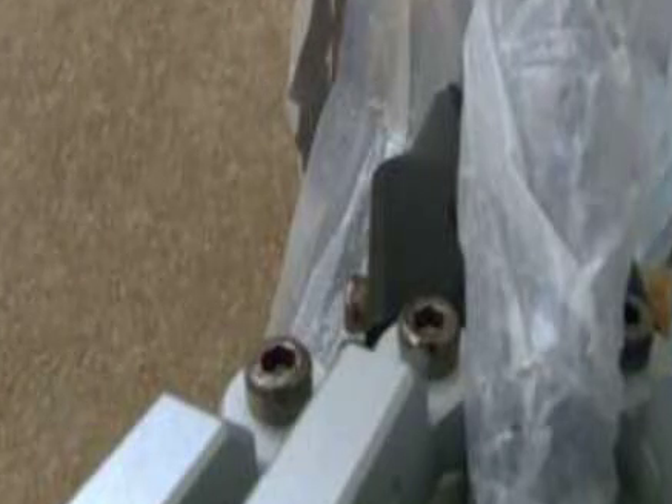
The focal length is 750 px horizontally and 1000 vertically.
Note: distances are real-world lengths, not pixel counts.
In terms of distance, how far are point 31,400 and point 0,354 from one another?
0.022 m

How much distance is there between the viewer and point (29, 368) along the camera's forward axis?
35.9 cm

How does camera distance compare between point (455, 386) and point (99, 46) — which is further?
point (99, 46)

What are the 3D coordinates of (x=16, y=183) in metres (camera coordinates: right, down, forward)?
(-0.156, -0.026, 0.385)

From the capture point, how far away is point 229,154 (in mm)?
412

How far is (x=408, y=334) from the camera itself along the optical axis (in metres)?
0.101

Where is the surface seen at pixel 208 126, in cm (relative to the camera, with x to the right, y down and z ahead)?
(-6.8, -5.1, 41.5)

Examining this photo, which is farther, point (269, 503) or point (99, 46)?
point (99, 46)

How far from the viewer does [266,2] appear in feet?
1.469

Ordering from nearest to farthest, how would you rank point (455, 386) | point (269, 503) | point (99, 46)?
point (269, 503) → point (455, 386) → point (99, 46)

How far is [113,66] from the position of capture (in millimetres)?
415

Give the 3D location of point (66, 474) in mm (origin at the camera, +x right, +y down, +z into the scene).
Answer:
(-115, 71, 348)

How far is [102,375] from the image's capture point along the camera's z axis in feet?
1.196

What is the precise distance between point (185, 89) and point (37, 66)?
0.075m

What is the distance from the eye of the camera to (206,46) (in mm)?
430

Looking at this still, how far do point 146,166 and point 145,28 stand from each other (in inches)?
2.62

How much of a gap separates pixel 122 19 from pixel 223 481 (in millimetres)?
375

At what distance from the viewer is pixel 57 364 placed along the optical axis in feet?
1.189

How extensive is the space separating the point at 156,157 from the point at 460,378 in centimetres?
32.6

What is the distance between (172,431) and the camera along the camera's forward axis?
8.5 centimetres

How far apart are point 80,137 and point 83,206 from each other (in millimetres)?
30

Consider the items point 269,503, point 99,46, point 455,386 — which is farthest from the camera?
point 99,46
